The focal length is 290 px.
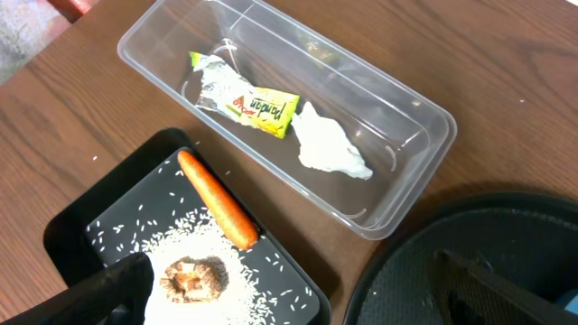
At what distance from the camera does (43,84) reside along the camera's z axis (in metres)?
0.417

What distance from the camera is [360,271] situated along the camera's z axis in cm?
31.5

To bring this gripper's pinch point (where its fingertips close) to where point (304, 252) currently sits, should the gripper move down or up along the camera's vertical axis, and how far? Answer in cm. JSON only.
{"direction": "down", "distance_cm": 6.6}

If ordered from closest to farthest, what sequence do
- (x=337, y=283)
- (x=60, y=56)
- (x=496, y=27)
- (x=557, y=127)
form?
(x=337, y=283), (x=557, y=127), (x=496, y=27), (x=60, y=56)

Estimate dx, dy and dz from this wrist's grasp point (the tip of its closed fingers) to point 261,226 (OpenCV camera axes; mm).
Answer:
(-30, 33, 214)

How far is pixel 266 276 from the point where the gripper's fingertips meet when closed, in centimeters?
23.9

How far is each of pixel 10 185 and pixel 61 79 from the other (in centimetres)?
15.8

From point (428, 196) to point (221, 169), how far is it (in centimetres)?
24.4

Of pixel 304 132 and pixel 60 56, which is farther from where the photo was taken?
pixel 60 56

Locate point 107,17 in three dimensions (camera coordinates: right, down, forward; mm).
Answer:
(-279, -220, 440)

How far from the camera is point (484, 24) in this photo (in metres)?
0.385

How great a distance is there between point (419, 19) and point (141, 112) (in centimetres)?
39.6

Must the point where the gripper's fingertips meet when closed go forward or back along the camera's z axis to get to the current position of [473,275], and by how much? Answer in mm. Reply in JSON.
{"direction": "back", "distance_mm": 20}

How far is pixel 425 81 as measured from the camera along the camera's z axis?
36.9 centimetres

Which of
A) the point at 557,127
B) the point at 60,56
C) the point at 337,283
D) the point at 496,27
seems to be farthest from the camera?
the point at 60,56

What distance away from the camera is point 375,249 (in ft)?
1.049

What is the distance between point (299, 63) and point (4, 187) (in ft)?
1.364

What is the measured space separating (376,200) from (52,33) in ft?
1.833

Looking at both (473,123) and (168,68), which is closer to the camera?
(473,123)

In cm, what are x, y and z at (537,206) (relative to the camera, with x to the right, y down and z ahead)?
(26.5, 4.7, 31.2)

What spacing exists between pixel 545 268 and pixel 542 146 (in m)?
0.136

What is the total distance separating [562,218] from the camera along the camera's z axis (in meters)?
0.307

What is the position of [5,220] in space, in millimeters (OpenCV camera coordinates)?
(-359, 73, 366)

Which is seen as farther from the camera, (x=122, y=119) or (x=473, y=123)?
(x=122, y=119)

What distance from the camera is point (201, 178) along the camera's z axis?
0.336 metres

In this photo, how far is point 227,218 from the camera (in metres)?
0.317

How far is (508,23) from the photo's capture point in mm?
383
